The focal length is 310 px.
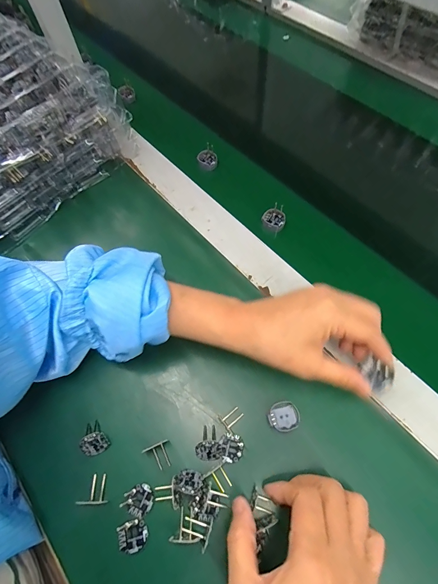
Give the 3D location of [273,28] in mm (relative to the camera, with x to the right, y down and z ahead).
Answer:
(116, -556, 661)

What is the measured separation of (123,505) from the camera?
0.271m

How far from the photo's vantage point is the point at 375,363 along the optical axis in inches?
10.91

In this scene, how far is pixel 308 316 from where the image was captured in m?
0.250

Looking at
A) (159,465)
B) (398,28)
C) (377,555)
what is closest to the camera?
(377,555)

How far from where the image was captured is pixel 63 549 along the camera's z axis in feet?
0.856

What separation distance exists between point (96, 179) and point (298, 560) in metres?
0.464

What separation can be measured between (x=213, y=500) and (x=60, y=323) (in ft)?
0.667

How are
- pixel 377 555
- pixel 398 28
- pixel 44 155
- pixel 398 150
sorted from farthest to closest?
pixel 398 150
pixel 398 28
pixel 44 155
pixel 377 555

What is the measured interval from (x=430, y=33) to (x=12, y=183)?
0.653 m

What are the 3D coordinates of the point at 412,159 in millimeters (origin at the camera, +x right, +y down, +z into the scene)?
(390, -267, 631)

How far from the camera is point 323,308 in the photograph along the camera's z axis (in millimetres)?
249

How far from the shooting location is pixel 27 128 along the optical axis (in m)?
0.339

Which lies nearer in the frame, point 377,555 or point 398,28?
point 377,555

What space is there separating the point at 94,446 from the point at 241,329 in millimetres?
176

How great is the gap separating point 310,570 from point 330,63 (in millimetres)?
762

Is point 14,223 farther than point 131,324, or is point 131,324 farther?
point 14,223

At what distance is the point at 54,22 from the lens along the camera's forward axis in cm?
42.2

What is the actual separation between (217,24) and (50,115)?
595 mm

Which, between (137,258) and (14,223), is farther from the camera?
(14,223)

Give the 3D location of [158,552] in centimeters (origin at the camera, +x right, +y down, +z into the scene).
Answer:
(-4.9, 21.2, 25.5)

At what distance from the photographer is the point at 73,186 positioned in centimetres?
42.1

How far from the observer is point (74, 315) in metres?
0.280
